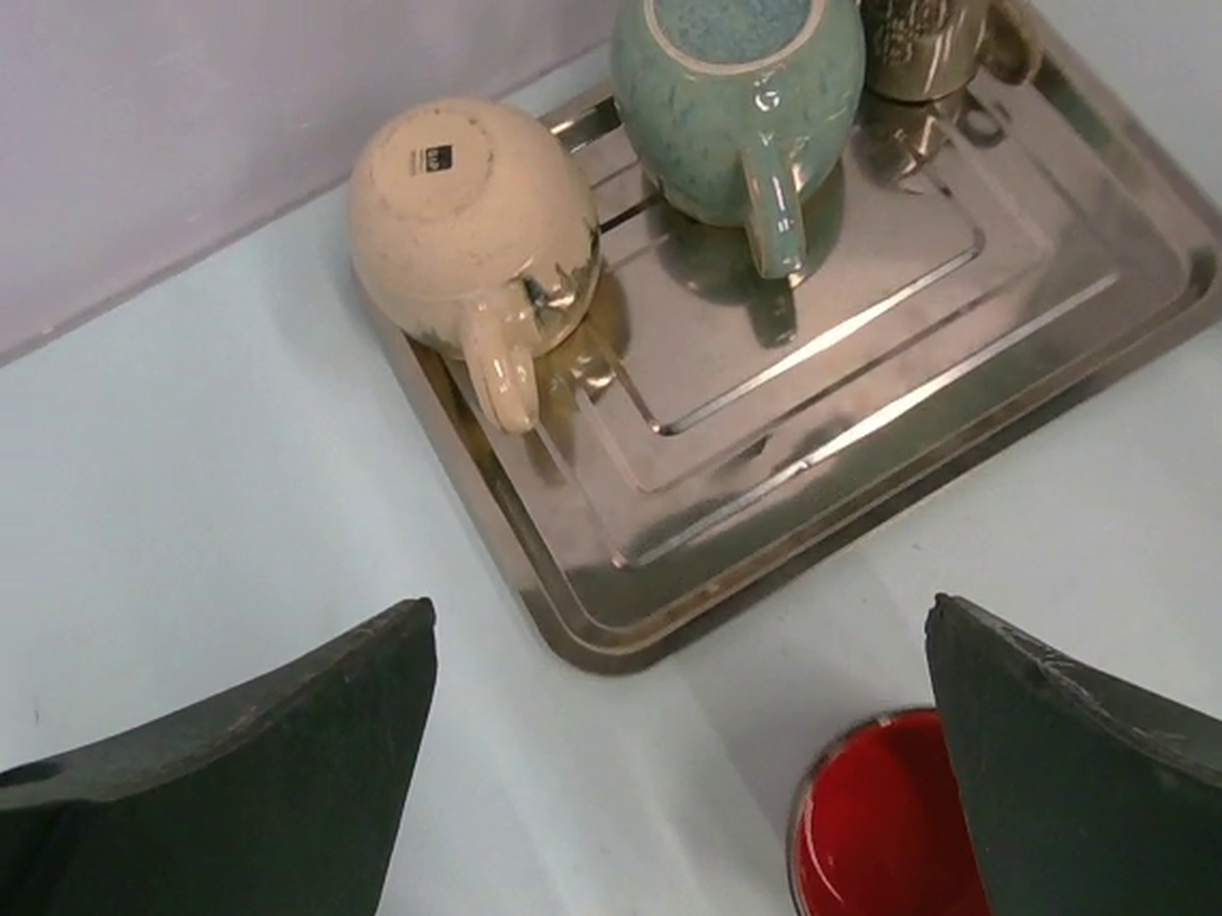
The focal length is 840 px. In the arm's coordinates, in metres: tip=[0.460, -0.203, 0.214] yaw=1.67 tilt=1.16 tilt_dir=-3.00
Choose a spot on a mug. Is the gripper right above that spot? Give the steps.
Mug: at (474, 219)
Where the gripper would land: (738, 699)
Gap right in the picture ≈ -0.089 m
Gap up in the picture ≈ 0.167 m
Picture right, in the arm's axes = (cos(yaw), sin(yaw)) = (cos(1.67), sin(1.67)) = (-0.099, 0.995)
Picture up, in the arm's axes = (-sin(yaw), cos(yaw)) = (-0.995, -0.099)
Move = gap right × picture right + gap up × picture up = -0.089 × (-0.099, 0.995) + 0.167 × (-0.995, -0.099) = (-0.157, -0.105) m
Goal = tip + move = (0.460, -0.203) + (-0.157, -0.105) = (0.303, -0.308) m
Distance to move = √((-0.157)² + (-0.105)²) = 0.189 m
Lined up (within 0.02 m)? 0.189 ≥ 0.02, so no
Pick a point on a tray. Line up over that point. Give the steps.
Tray: at (1011, 247)
Where the gripper would land: (738, 699)
Gap right in the picture ≈ 0.128 m
Gap up in the picture ≈ 0.198 m
Picture right, in the arm's axes = (cos(yaw), sin(yaw)) = (cos(1.67), sin(1.67)) = (-0.099, 0.995)
Picture up, in the arm's axes = (-sin(yaw), cos(yaw)) = (-0.995, -0.099)
Move = gap right × picture right + gap up × picture up = 0.128 × (-0.099, 0.995) + 0.198 × (-0.995, -0.099) = (-0.210, 0.108) m
Goal = tip + move = (0.460, -0.203) + (-0.210, 0.108) = (0.250, -0.095) m
Distance to move = √((-0.210)² + 0.108²) = 0.236 m
Lined up already (within 0.02 m)? 0.236 ≥ 0.02, so no
